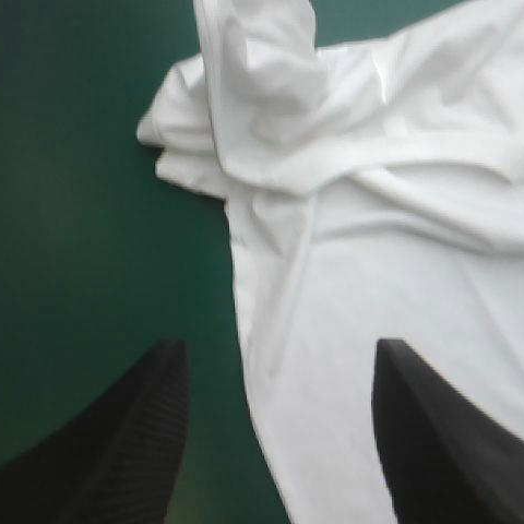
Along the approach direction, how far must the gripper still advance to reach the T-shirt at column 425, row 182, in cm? roughly 23 cm
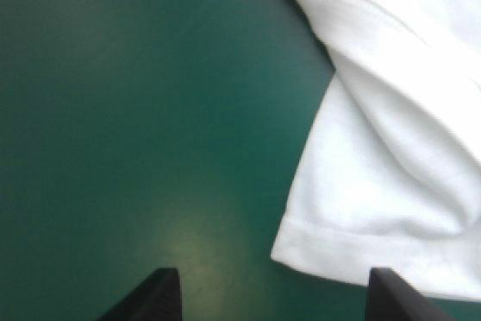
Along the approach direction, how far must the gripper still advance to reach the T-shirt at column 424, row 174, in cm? roughly 5 cm
